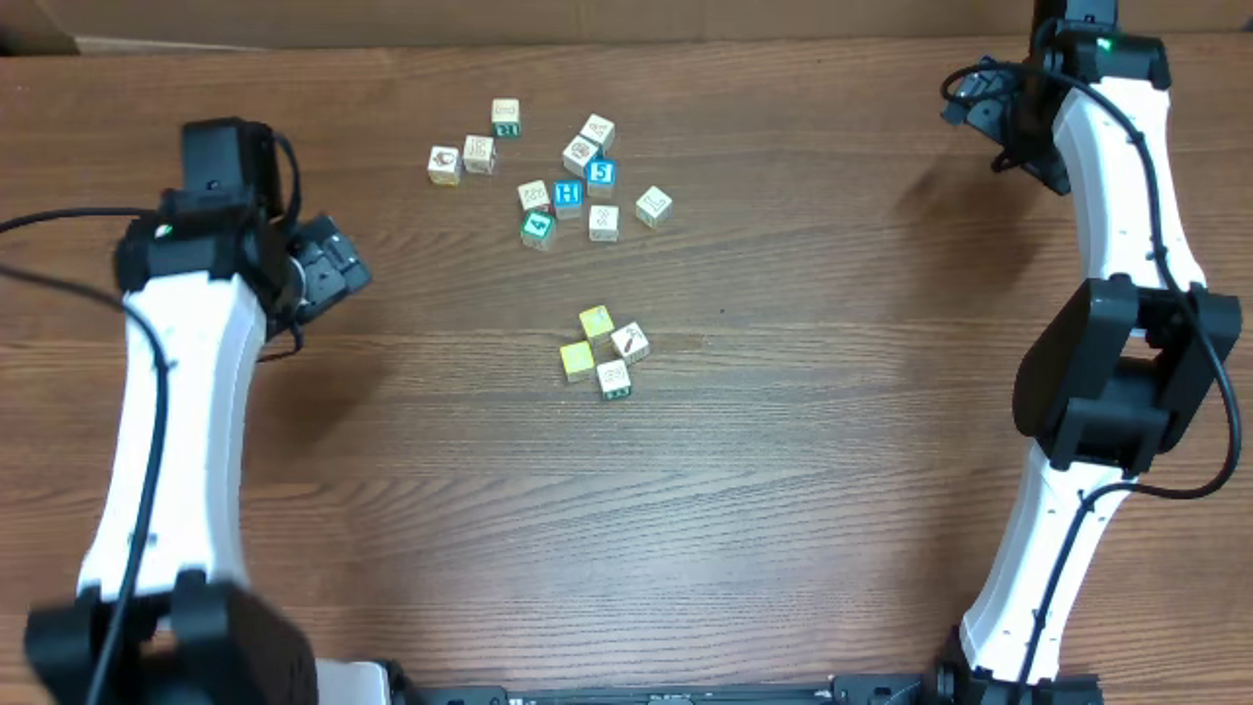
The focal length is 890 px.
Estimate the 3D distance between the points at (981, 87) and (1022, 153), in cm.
7.8
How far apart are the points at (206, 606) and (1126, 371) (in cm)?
54.8
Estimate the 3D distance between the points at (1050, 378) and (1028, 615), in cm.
18.9
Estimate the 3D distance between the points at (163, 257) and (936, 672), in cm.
63.0
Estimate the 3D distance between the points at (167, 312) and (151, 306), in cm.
1.1
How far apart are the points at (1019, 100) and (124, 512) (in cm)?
71.9
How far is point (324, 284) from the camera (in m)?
0.704
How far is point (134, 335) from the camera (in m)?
0.482
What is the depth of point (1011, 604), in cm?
64.8
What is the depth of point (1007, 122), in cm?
79.7
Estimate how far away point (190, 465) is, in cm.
43.9
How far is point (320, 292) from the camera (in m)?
0.703
